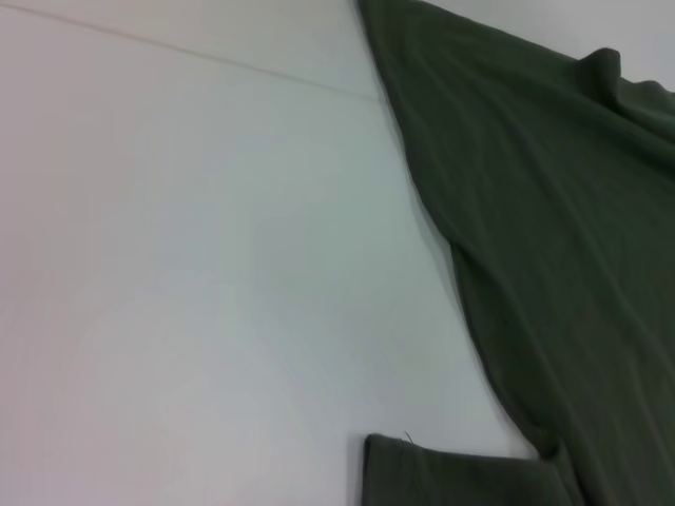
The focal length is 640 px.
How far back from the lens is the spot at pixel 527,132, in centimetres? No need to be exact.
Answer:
Roughly 48cm.
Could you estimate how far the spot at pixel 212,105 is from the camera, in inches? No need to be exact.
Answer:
Roughly 14in.
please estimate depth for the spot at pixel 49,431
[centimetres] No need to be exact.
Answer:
Roughly 21cm.
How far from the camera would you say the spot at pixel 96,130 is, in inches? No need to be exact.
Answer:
Roughly 12in.
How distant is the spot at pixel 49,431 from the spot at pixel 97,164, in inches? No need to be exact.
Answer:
Roughly 5in.
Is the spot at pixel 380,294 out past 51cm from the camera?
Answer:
No.
